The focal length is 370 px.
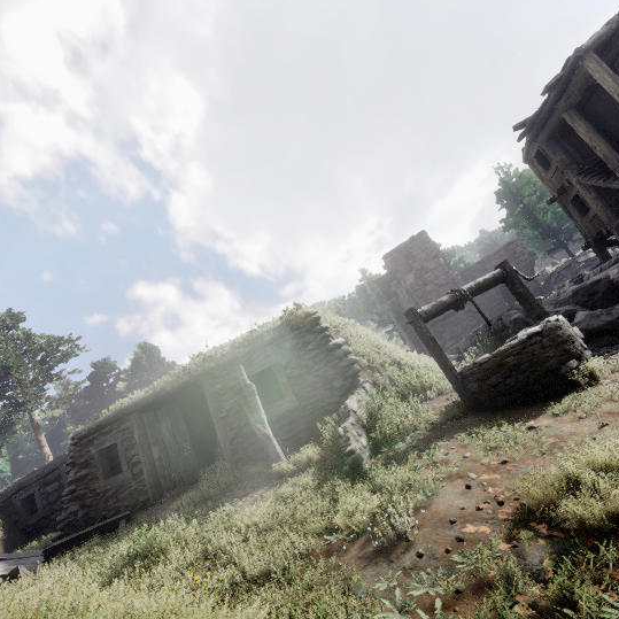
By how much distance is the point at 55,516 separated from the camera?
1297 centimetres

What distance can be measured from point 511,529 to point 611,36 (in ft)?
61.1

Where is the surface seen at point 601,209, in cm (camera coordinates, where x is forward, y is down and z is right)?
(1670, -423, 1251)

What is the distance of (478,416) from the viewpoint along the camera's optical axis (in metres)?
5.54

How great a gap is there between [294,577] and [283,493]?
198 centimetres

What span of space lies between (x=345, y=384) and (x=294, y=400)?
1296 millimetres

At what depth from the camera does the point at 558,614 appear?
1.91 meters

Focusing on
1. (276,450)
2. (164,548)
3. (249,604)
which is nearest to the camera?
(249,604)

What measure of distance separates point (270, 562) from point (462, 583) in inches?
73.6

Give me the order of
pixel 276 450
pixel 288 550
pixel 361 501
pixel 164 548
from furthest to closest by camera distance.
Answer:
pixel 276 450, pixel 164 548, pixel 361 501, pixel 288 550

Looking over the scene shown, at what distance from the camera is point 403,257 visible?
32.2m

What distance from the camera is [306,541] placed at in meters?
3.73

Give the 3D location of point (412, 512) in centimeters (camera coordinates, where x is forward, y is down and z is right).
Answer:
(362, 203, 102)

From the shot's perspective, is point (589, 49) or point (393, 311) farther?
point (393, 311)

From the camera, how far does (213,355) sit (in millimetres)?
9584

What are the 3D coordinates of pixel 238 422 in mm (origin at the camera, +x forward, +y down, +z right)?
(9102, 2877, -1821)

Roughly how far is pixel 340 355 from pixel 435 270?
17.8 metres

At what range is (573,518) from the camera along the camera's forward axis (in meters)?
2.63

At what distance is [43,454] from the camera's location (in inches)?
920

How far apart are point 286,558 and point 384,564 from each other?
115cm

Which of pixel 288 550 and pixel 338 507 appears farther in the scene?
pixel 338 507

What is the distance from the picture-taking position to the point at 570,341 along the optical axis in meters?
5.45

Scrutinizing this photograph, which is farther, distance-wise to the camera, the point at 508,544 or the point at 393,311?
the point at 393,311
